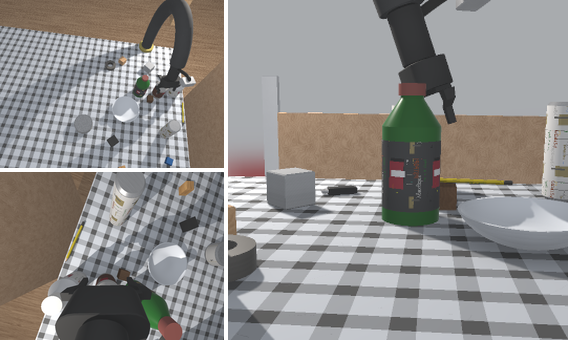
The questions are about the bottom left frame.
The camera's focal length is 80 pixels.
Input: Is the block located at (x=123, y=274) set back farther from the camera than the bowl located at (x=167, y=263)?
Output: Nope.
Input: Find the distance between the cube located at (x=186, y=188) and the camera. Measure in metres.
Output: Looks like 0.261 metres.
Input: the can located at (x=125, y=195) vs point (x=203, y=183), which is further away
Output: My answer is point (x=203, y=183).
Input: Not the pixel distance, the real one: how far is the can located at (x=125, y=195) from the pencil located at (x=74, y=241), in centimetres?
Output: About 18.1 centimetres.
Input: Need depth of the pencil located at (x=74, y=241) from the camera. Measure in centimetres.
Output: Roughly 24.0 centimetres from the viewpoint.
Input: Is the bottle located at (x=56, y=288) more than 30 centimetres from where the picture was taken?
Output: Nope.
